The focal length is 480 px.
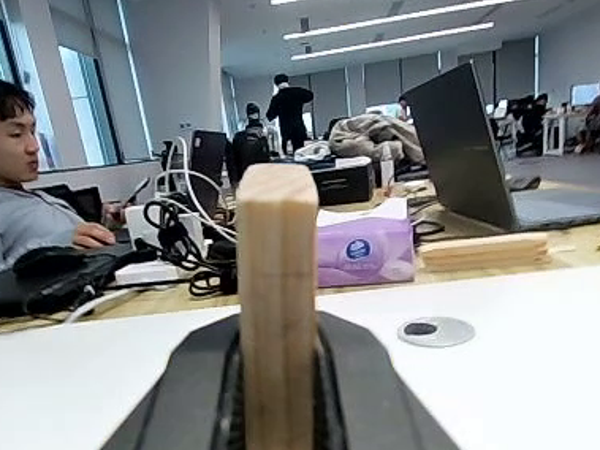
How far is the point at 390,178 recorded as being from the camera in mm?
1562

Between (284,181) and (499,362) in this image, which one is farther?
(499,362)

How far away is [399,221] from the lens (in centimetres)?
55.0

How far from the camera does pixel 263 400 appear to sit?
8.0 centimetres

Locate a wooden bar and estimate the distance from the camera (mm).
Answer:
(276,268), 76 mm

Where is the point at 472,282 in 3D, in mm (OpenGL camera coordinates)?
(172, -58, -482)

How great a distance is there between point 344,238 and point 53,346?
0.324 meters

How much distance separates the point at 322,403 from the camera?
73 mm

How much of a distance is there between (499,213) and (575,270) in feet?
0.826

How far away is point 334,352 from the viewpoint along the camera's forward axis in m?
0.080

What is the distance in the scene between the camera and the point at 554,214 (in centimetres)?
73.9

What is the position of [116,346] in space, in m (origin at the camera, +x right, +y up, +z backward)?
(-0.170, -0.112, -0.428)

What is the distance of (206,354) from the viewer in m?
0.079

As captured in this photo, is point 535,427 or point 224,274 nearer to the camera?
point 535,427

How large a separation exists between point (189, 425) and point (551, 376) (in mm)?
290

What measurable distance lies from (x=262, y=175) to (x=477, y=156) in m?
0.712

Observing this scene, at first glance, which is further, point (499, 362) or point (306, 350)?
point (499, 362)

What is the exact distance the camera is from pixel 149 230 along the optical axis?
77.9 cm
